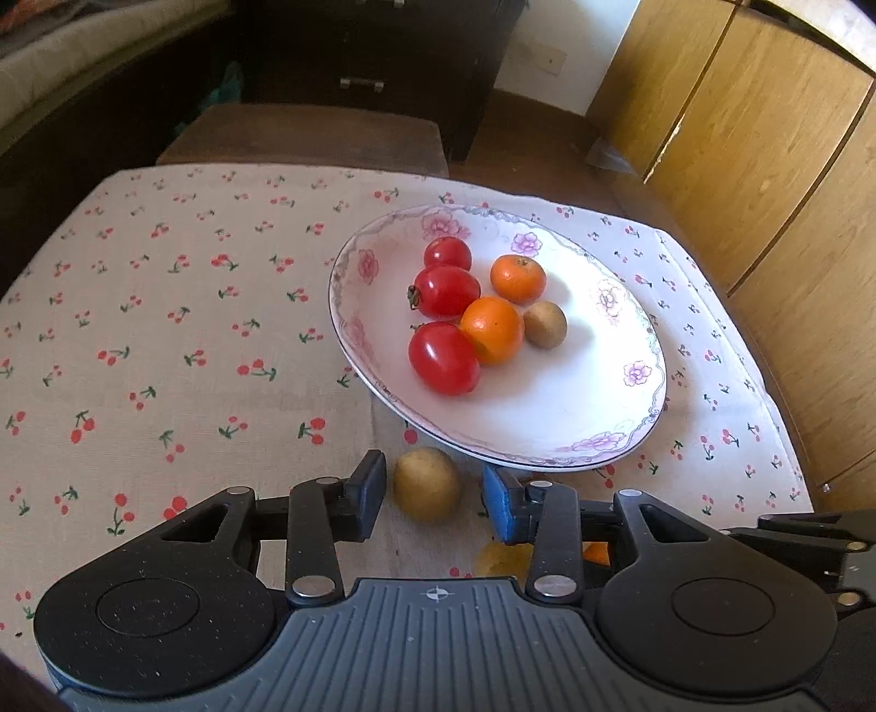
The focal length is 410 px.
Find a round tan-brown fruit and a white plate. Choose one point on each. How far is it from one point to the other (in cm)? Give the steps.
Round tan-brown fruit: pixel (427, 488), depth ≈ 15.1 cm
White plate: pixel (573, 406), depth ≈ 20.8 cm
Difference in the image plane ≈ 8.0 cm
Depth difference = 20.8 − 15.1 = 5.7 cm
Total distance = √(difference in the image plane² + depth difference²) = √(8.0² + 5.7²) = 9.8 cm
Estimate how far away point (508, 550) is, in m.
0.143
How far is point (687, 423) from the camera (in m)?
0.231
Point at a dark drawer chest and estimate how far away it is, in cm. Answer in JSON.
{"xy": [415, 58], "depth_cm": 65.9}
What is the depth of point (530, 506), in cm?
10.2
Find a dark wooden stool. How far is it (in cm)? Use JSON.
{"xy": [305, 135], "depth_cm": 33.7}
